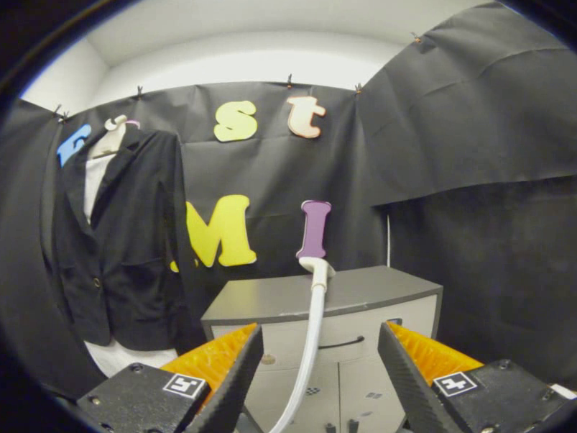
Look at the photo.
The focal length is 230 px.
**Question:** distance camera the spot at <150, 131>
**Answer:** From where the picture was taken, the spot at <150, 131> is about 531 millimetres away.

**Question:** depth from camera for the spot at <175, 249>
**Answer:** From where the picture was taken, the spot at <175, 249> is about 493 millimetres away.

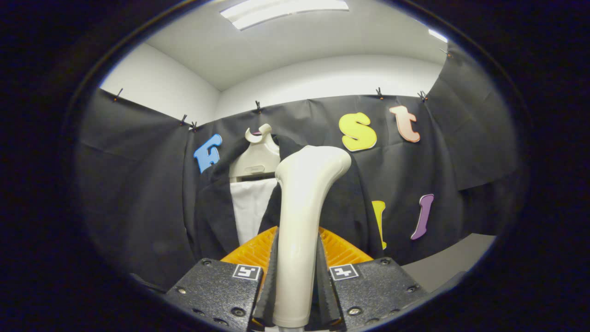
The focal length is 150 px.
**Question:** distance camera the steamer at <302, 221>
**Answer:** From where the picture was taken, the steamer at <302, 221> is about 116 millimetres away.

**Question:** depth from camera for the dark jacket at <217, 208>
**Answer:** From where the picture was taken, the dark jacket at <217, 208> is about 252 millimetres away.

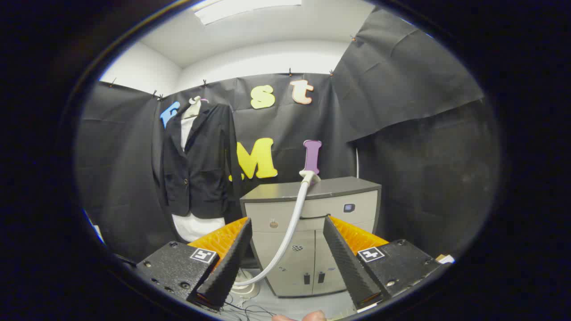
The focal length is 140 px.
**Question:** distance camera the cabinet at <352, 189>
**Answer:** From where the picture was taken, the cabinet at <352, 189> is about 458 millimetres away.

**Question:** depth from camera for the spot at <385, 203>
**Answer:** From where the picture was taken, the spot at <385, 203> is about 667 millimetres away.

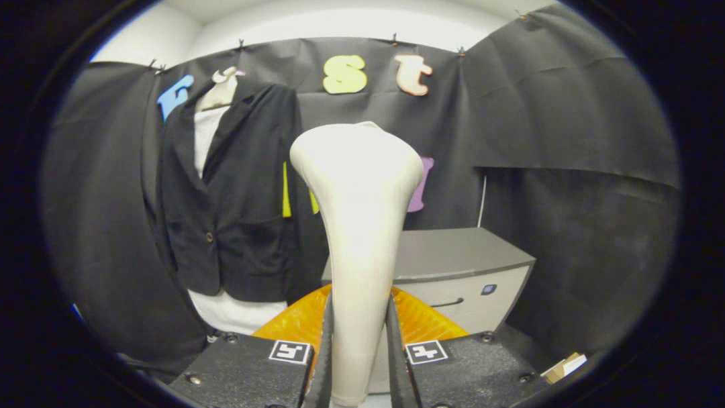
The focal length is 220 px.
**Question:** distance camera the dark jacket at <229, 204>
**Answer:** From where the picture was taken, the dark jacket at <229, 204> is about 427 millimetres away.

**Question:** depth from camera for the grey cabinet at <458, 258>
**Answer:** From where the picture was taken, the grey cabinet at <458, 258> is about 497 millimetres away.

